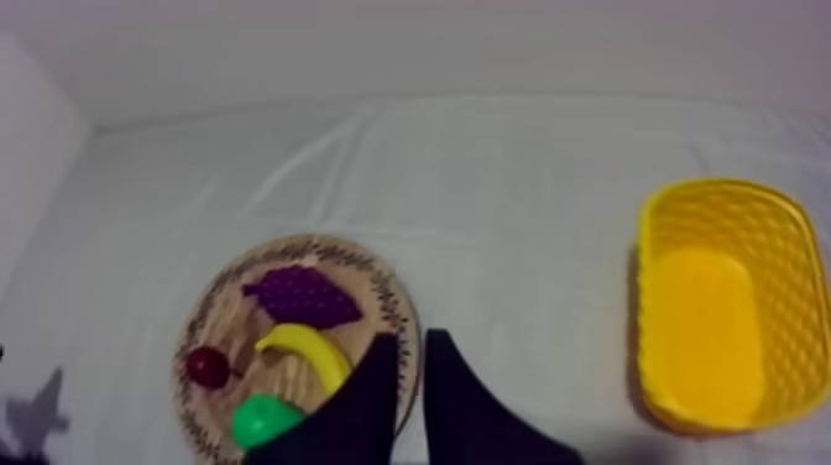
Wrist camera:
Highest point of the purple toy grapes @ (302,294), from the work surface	49 millimetres
